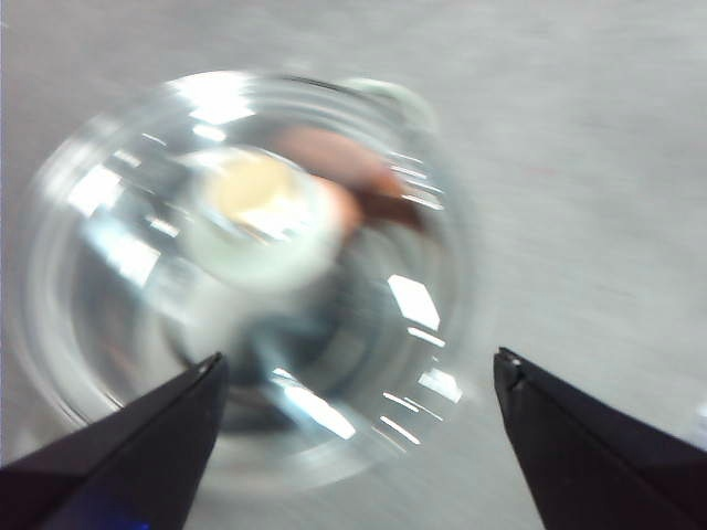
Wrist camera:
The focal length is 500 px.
<question>Answer this for the image: the knob near [259, 215] closer to the camera than the brown-orange egg near [354, 176]?</question>
<answer>yes</answer>
<question>Which is nearer to the camera, would you say: point [219, 117] or point [593, 313]?</question>
<answer>point [219, 117]</answer>
<question>how far is it point [593, 313] to the brown-orange egg near [354, 176]
Give it in cm.</question>
<answer>24.6 centimeters</answer>
<question>Depth check: which is nearer the camera, point [436, 38] or point [285, 182]?</question>
<answer>point [285, 182]</answer>
